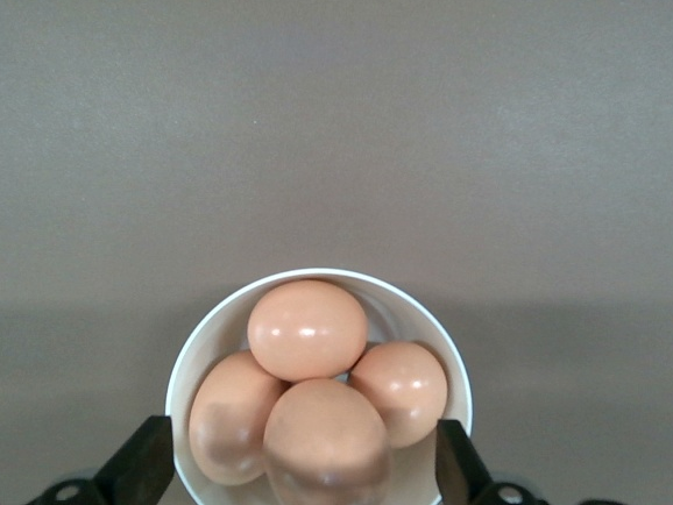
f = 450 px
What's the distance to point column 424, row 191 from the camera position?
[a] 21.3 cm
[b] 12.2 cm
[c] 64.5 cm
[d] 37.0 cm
a
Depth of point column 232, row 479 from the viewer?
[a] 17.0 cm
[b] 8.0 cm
a
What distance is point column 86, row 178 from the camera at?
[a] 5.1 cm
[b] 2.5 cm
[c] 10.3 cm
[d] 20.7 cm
d
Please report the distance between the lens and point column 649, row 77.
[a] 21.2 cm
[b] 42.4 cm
a
